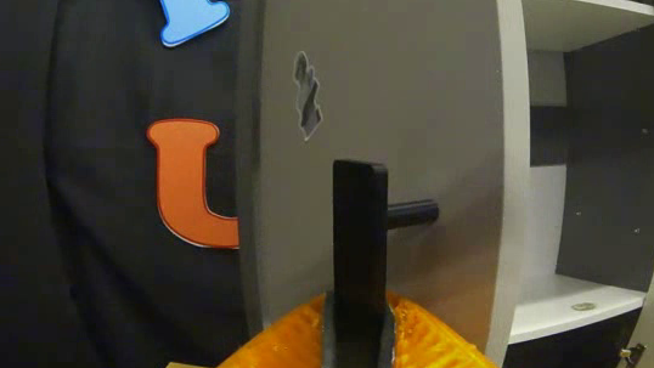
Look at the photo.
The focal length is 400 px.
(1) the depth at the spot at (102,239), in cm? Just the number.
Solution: 71.8
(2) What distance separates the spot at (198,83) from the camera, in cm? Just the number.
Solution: 72.4
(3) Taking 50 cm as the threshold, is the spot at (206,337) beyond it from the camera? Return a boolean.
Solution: True
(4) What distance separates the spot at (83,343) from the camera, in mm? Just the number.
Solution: 675
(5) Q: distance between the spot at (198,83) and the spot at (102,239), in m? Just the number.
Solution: 0.426
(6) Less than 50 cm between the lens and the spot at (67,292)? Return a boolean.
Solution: False
